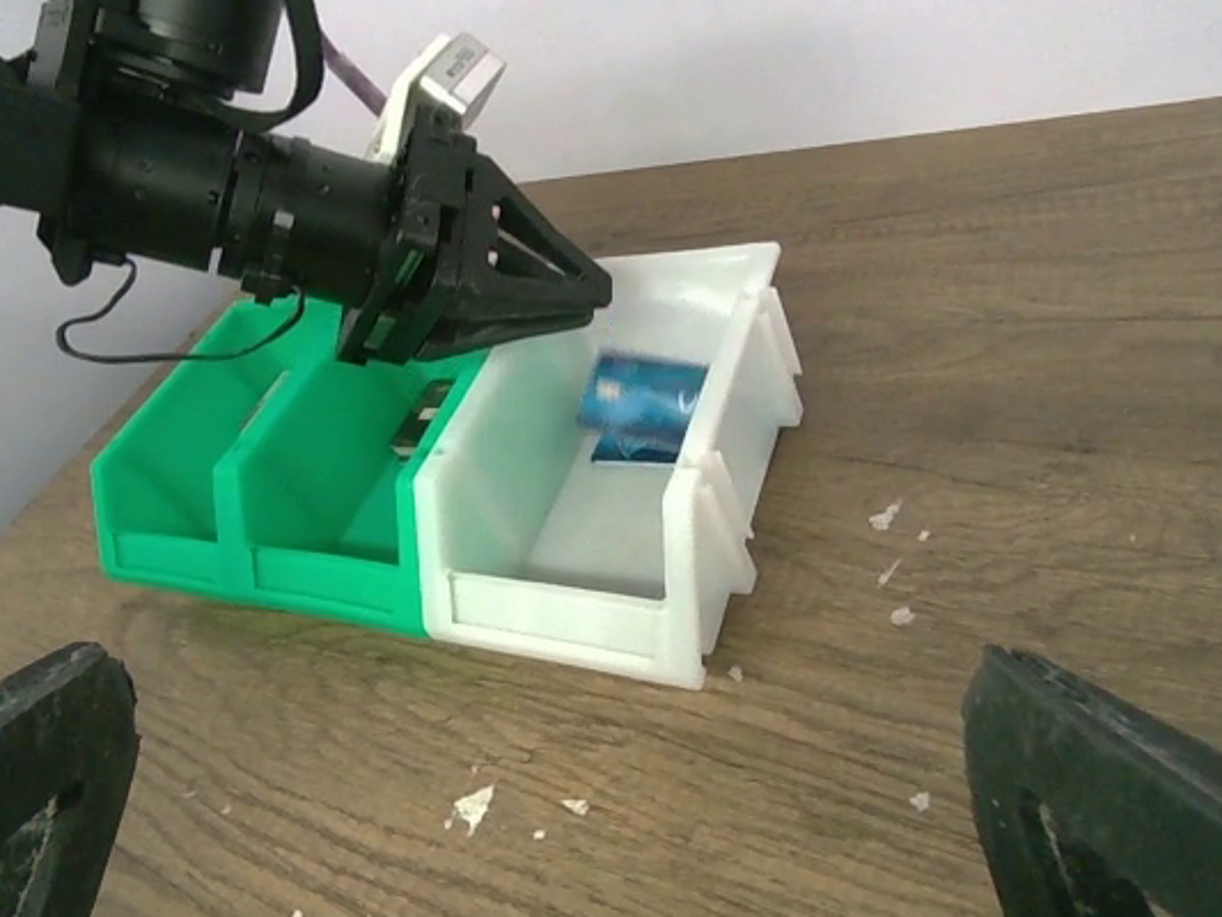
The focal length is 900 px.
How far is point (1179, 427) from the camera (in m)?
0.329
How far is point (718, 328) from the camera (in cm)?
41.3
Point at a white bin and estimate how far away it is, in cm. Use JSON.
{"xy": [562, 558], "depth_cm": 40.6}
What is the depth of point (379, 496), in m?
0.492
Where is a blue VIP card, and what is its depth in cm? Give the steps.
Position in the image: (638, 402)
Edge pixels: (625, 441), (653, 358)
Size in pixels = √((653 − 625)² + (441 − 358)²) = 88 px
Physical size ≈ 4.1 cm
Depth = focal length × physical size / size in pixels = 900 × 4.1 / 88 = 41.9 cm
